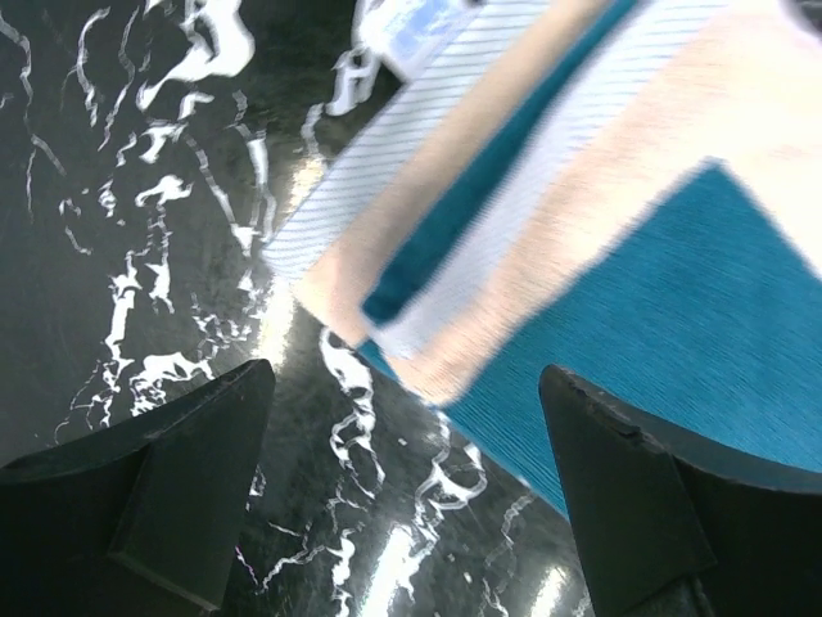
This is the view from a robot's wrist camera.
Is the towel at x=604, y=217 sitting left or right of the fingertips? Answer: right
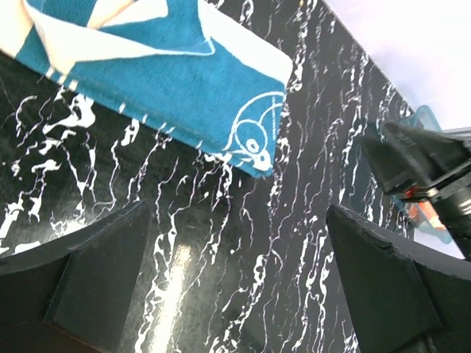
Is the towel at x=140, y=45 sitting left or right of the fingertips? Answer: left
